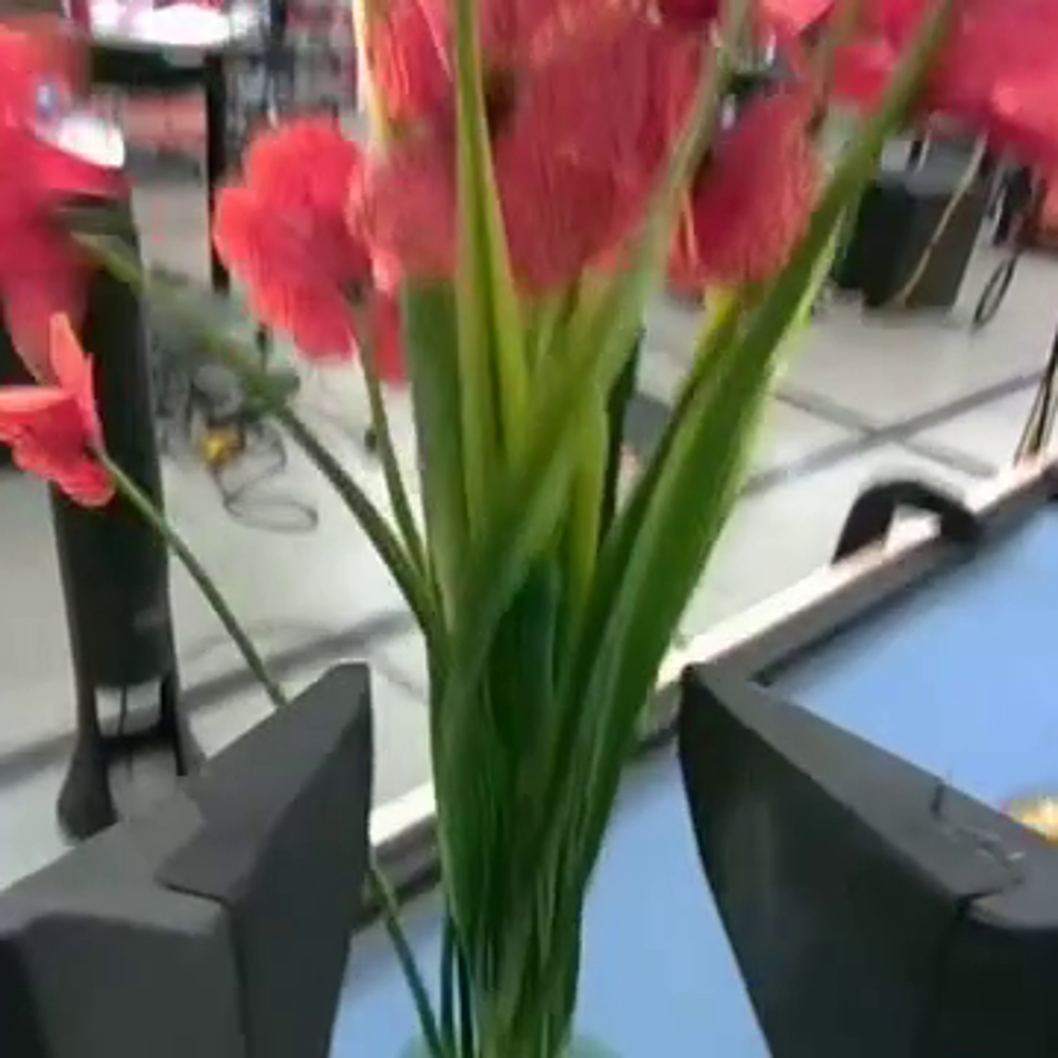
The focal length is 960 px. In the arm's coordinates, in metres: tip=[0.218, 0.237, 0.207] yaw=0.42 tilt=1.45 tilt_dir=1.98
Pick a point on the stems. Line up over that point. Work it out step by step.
Stems: pixel (521, 589)
Where the gripper would land: (531, 704)
Gap right in the picture ≈ -0.002 m
Gap up in the picture ≈ 0.004 m
Picture right, in the arm's axes = (cos(yaw), sin(yaw)) = (cos(0.42), sin(0.42)) = (0.913, 0.408)
Picture up, in the arm's axes = (-sin(yaw), cos(yaw)) = (-0.408, 0.913)
Move = gap right × picture right + gap up × picture up = -0.002 × (0.913, 0.408) + 0.004 × (-0.408, 0.913) = (-0.003, 0.003) m
New position = tip + move = (0.218, 0.237) + (-0.003, 0.003) = (0.215, 0.240) m
Length of the move = √((-0.003)² + 0.003²) = 0.004 m
Lined up before the move (within 0.02 m)? 0.004 < 0.02, so yes
